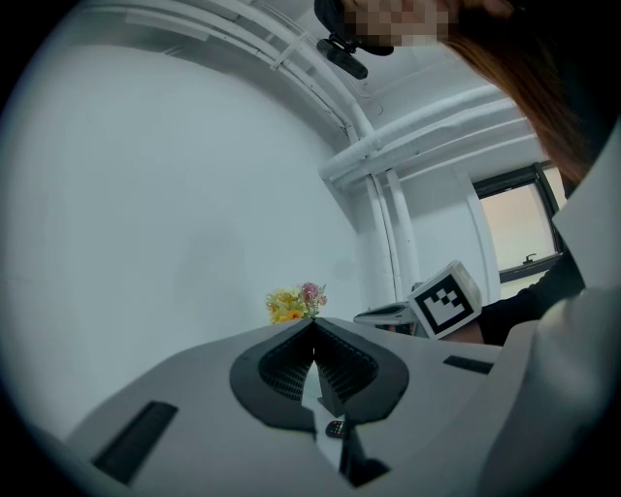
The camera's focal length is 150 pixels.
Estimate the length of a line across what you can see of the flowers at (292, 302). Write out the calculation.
Real size ~ 20.3 cm
Edge pixels: (267, 307), (325, 297)
Apparent size = sqrt((325 - 267)**2 + (307 - 297)**2) = 59 px
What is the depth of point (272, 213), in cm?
75.0
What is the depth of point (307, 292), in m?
0.498
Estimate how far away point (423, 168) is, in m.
1.039
